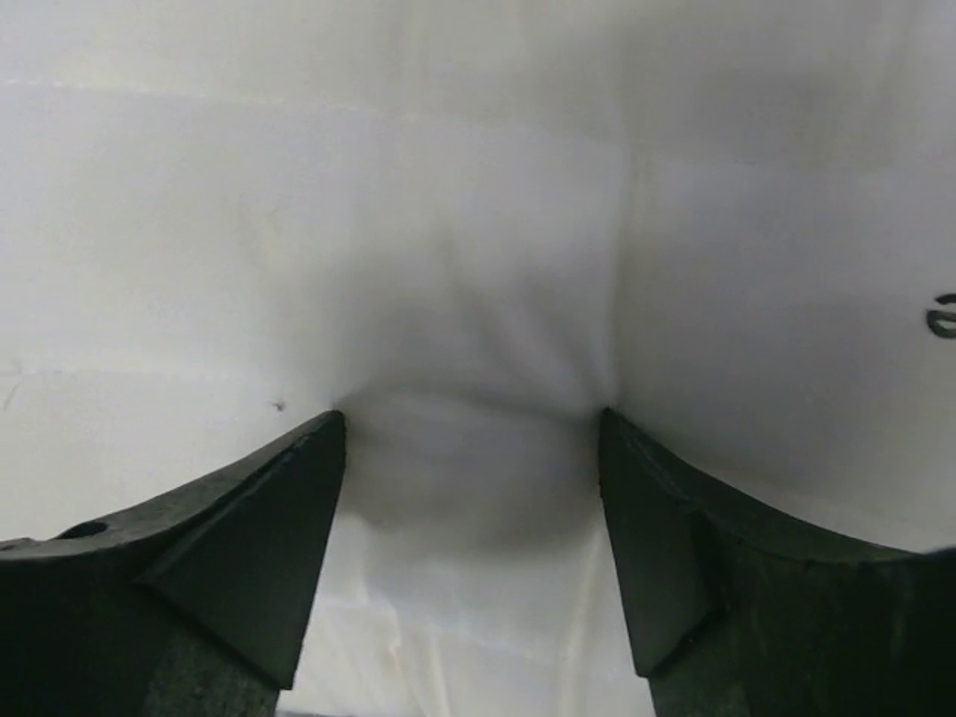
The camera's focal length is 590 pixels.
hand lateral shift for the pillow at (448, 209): Left by 0.3 centimeters
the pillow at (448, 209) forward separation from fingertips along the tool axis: 2.1 centimeters
